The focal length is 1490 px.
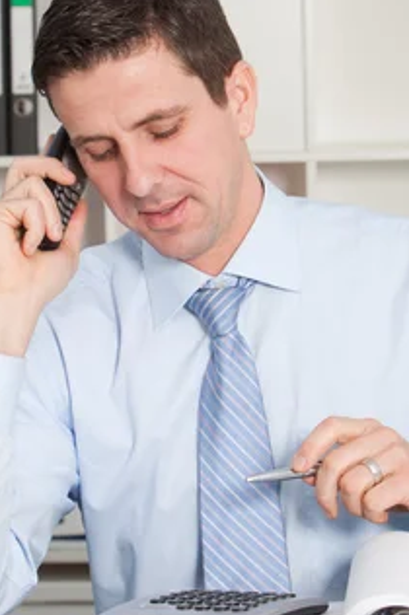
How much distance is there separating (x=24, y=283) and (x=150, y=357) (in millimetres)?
184

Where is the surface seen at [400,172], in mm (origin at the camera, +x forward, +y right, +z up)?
(3197, 420, 290)

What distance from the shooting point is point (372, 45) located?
125 inches

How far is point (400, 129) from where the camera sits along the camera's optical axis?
320 cm

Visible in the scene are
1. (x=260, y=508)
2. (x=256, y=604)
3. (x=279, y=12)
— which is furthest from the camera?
(x=279, y=12)

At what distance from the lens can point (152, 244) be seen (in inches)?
65.9

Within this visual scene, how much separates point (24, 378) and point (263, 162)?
1.35m

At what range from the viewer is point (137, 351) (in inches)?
68.1

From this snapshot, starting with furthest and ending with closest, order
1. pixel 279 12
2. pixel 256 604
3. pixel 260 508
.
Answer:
1. pixel 279 12
2. pixel 260 508
3. pixel 256 604

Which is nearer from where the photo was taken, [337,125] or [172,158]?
[172,158]

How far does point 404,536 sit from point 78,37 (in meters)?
0.62

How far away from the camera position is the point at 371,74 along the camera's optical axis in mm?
3195

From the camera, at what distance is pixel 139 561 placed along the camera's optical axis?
1.70 meters

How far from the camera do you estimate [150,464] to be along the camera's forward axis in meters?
1.70

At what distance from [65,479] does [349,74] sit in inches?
67.1

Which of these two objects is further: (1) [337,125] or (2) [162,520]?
(1) [337,125]

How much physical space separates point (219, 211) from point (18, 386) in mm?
303

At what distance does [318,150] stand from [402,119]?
0.34 metres

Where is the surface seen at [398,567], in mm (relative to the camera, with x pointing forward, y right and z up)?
(1260, 162, -217)

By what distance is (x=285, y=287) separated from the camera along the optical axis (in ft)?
5.69

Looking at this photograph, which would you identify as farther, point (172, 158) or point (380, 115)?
point (380, 115)

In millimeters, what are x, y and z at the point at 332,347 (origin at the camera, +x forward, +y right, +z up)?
(1725, 147, -46)

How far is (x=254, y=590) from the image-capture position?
157 cm
